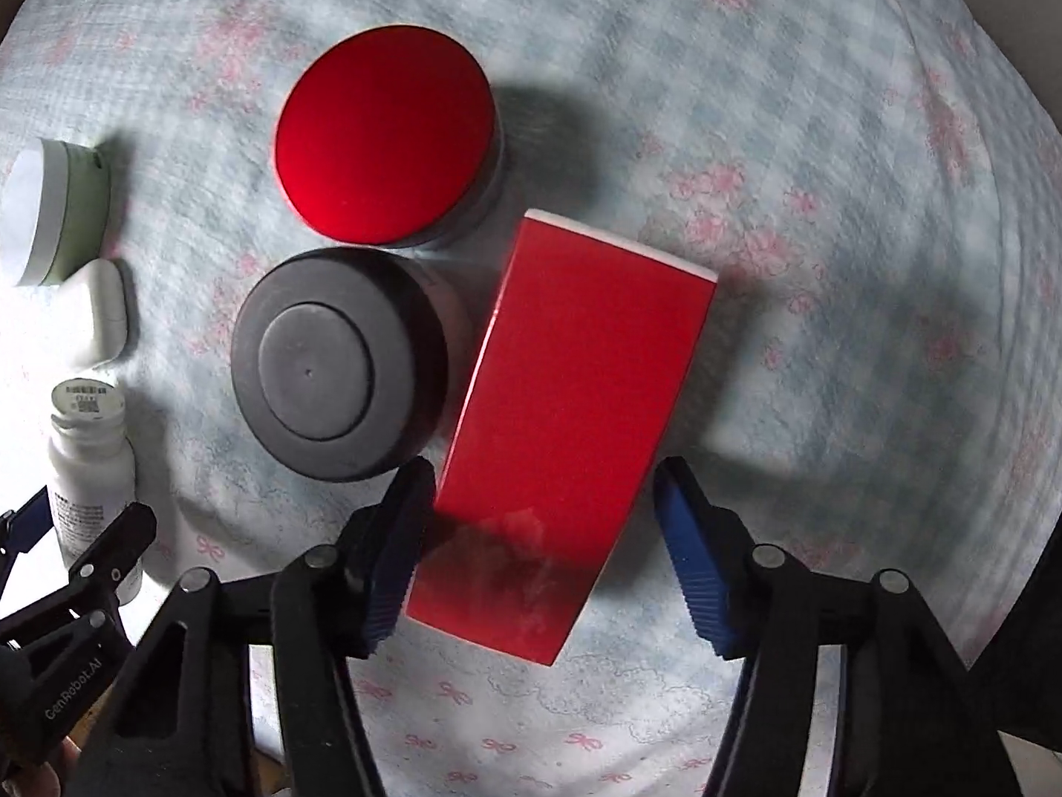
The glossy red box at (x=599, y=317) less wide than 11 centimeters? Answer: yep
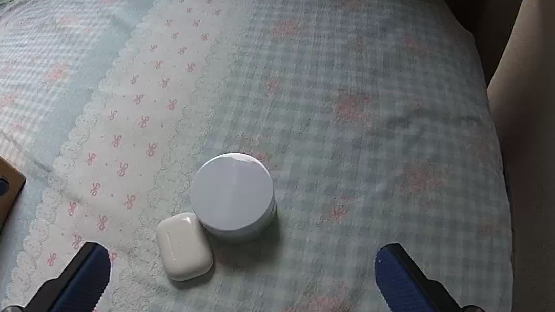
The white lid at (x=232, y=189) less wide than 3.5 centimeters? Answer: nope
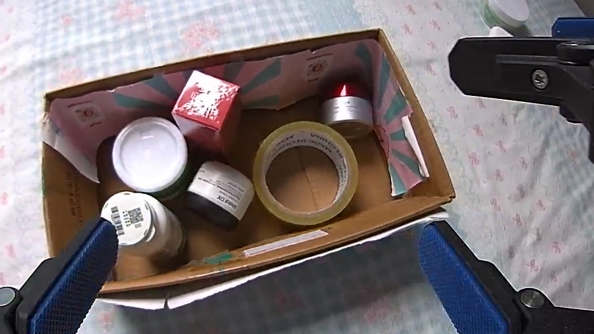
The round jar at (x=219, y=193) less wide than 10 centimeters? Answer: yep
